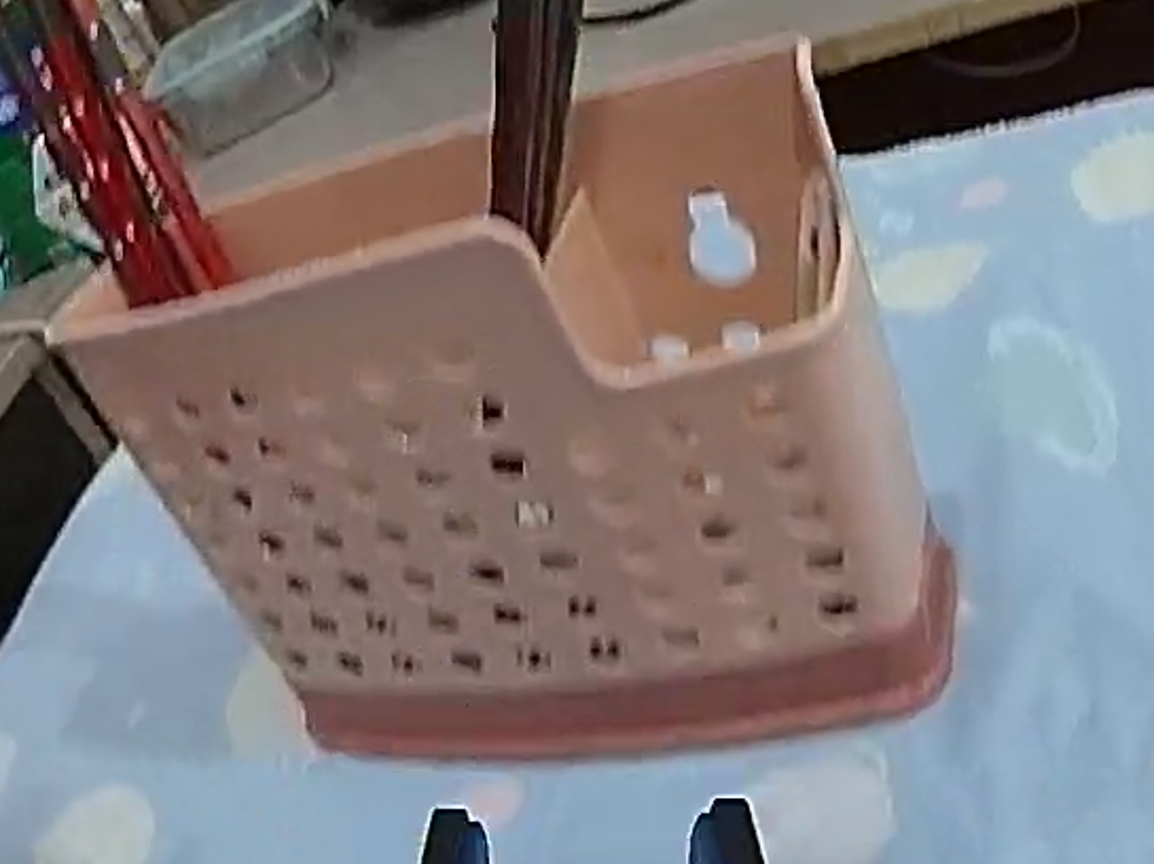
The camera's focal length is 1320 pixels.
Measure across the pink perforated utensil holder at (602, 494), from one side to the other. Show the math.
Real span ≈ 15.6 cm
Opposite edges: (415, 143), (590, 754)
Span in the image = sqrt((590 - 415)^2 + (754 - 143)^2) = 636 px
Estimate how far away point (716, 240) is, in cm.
29.7
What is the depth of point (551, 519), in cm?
28.5
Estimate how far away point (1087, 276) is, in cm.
39.2
